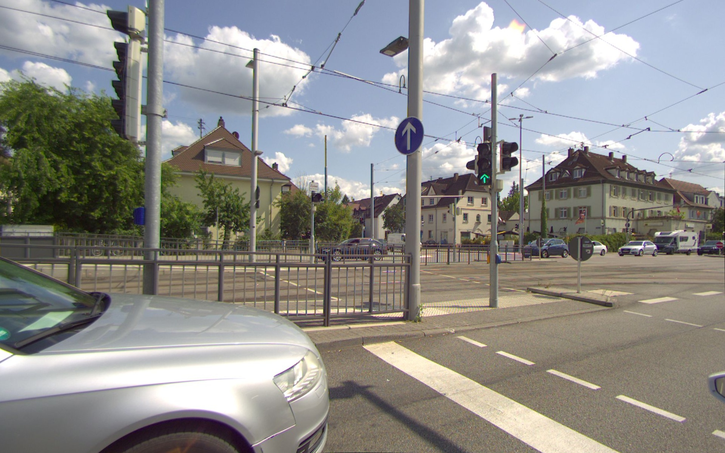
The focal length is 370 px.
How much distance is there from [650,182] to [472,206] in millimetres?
29063

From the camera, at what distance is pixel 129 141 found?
18.5ft

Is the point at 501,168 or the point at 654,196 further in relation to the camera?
the point at 654,196

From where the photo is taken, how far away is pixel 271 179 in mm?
32437

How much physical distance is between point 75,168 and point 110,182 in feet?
9.14

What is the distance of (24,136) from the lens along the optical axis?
71.2 feet

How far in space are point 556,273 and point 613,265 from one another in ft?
23.2

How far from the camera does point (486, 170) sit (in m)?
7.16

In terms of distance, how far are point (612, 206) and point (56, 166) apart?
66049 millimetres

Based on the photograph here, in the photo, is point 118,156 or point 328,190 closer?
point 118,156

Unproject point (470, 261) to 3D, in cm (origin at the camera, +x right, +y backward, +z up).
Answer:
(544, -1928, -158)

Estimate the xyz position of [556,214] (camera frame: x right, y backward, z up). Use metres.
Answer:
(31.61, -61.43, 2.37)

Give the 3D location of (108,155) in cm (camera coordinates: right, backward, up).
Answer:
(-1549, -2239, 425)

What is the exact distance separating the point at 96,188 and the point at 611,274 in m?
26.7

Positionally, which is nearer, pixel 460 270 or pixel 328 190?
pixel 460 270

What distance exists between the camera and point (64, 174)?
2106 cm

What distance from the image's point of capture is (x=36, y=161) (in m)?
20.4

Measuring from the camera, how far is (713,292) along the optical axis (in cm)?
991

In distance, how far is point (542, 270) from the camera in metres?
14.8

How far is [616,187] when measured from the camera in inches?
2248

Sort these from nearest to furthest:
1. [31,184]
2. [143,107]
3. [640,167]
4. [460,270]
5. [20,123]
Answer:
[143,107] → [460,270] → [20,123] → [31,184] → [640,167]

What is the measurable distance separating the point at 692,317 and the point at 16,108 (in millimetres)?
27979

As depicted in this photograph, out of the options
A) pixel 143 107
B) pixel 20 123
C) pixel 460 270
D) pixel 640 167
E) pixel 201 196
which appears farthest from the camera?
pixel 640 167
